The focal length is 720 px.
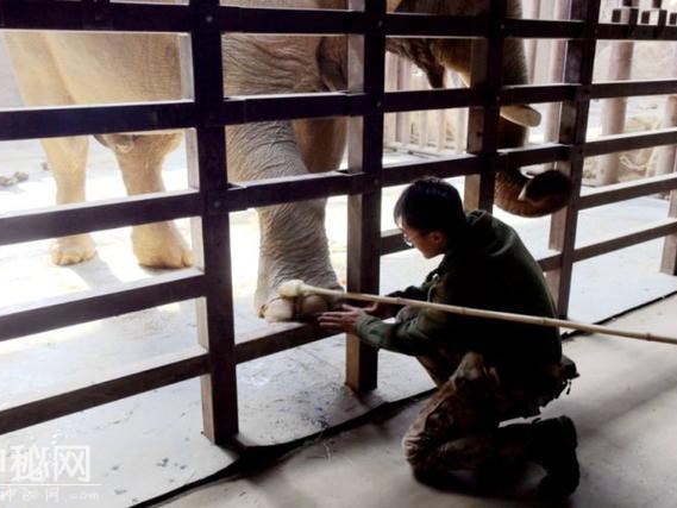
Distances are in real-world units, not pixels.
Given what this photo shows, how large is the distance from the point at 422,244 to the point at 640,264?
3.03 meters

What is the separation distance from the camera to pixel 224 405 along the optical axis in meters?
2.47

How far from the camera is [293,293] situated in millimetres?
2520

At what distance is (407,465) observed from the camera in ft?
8.04

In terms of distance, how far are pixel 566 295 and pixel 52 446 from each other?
2.48 m

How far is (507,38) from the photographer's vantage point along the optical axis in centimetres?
307

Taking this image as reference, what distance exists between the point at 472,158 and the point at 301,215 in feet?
2.40

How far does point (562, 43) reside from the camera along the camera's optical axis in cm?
698

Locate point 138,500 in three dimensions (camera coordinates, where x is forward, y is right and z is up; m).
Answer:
(2.22, -0.62, -0.76)

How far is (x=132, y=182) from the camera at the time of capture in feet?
14.9

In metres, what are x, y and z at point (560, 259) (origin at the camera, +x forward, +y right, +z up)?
(3.54, 1.09, -0.03)

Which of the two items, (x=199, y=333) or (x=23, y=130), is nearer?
(x=23, y=130)

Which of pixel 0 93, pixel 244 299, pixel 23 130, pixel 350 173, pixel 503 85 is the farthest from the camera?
pixel 0 93

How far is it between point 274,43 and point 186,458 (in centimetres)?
164

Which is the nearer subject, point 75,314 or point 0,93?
point 75,314

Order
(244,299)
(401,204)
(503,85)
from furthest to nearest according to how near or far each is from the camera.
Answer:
(244,299), (503,85), (401,204)

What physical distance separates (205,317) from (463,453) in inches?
37.0

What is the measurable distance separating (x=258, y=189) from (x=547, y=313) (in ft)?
3.28

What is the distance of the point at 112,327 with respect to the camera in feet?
11.5

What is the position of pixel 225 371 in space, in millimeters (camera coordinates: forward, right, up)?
(2423, -380, -396)

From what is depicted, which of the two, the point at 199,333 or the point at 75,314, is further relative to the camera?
the point at 199,333

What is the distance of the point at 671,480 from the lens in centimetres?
242

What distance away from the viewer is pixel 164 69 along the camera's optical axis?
3.39m
